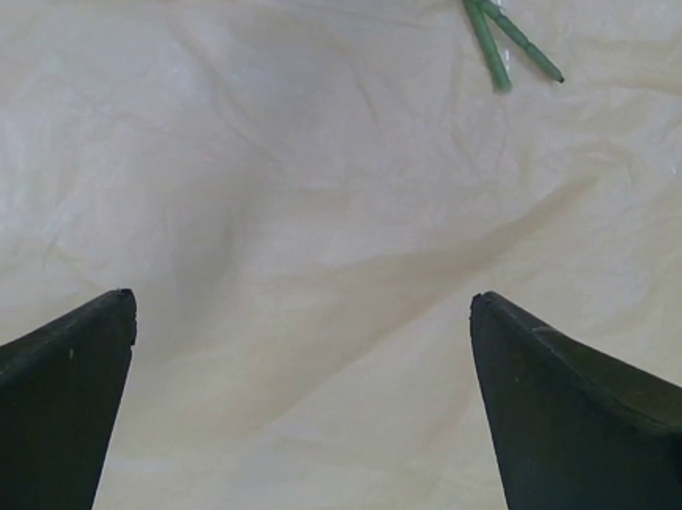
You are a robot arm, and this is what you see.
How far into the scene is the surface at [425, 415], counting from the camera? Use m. 0.31 metres
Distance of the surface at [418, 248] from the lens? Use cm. 29 centimetres
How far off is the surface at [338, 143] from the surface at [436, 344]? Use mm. 109 millimetres
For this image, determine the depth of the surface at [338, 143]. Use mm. 266 millimetres
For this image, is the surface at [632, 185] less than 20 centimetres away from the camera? No
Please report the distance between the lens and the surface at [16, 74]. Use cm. 24 centimetres
